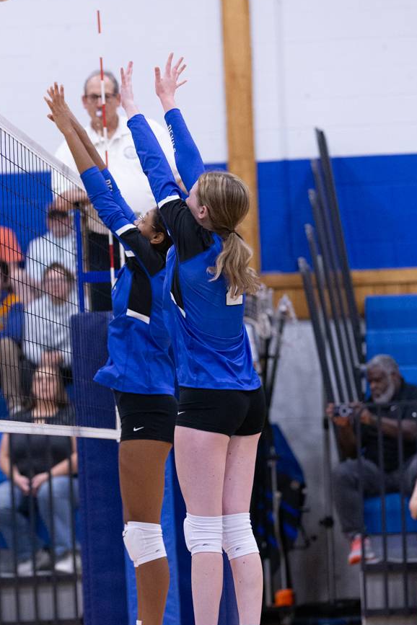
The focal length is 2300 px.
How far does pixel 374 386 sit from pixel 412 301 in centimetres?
247

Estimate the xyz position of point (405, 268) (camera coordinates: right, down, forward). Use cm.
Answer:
(167, -37, 1943)

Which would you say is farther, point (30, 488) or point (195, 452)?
point (30, 488)

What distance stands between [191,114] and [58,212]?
887 centimetres

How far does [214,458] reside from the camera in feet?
26.1

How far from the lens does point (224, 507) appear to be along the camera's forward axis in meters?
8.29

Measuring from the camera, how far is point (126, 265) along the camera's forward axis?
9.19m

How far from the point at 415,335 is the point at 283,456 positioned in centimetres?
178

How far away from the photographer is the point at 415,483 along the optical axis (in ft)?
50.8

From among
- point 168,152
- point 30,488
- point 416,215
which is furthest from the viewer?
point 416,215

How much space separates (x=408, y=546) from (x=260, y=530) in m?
1.19

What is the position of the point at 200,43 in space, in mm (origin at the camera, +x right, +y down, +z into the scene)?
(-71, -2305, 19675)

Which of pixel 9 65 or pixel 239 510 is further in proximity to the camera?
pixel 9 65

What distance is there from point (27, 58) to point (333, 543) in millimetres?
5288

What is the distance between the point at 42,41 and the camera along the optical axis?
20.1 m

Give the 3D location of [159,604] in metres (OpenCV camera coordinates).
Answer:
(-0.20, 1.20, 9.43)

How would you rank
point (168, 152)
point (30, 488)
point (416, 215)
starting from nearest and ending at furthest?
point (168, 152)
point (30, 488)
point (416, 215)

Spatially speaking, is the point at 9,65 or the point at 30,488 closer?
the point at 30,488

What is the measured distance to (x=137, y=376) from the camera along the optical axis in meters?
9.08

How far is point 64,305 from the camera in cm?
1219

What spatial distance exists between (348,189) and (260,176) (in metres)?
0.78

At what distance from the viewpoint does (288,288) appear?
1909 cm

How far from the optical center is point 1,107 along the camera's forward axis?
1999cm
